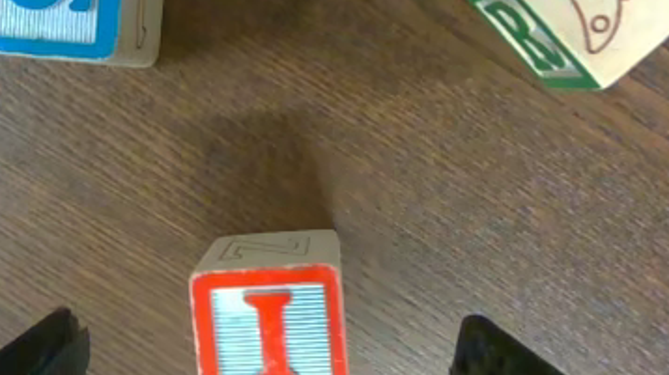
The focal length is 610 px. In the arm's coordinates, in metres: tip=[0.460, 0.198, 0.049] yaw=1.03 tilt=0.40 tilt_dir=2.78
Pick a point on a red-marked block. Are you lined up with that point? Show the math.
Red-marked block: pixel (268, 319)
Where the gripper would land: (274, 299)
Offset right in the image ≈ -0.001 m
Offset up in the image ≈ -0.004 m
Image right, in the arm's axes = (cos(yaw), sin(yaw)) = (cos(1.03), sin(1.03)) = (0.515, 0.857)
Image up, in the arm's axes = (-sin(yaw), cos(yaw)) = (-0.857, 0.515)
Move = offset right × image right + offset up × image up = -0.001 × (0.515, 0.857) + (-0.004) × (-0.857, 0.515) = (0.003, -0.003) m
Goal = tip + move = (0.460, 0.198) + (0.003, -0.003) = (0.463, 0.195) m
Length of the move = √(0.003² + (-0.003)²) = 0.004 m
Lined up (within 0.02 m)? 0.004 < 0.02, so yes
